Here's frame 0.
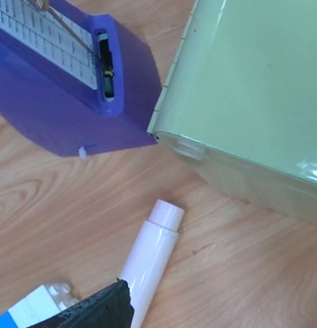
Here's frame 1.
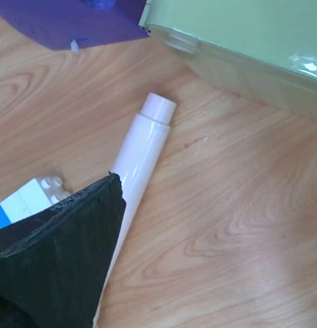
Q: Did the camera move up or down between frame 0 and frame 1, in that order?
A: down
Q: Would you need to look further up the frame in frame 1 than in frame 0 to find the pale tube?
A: yes
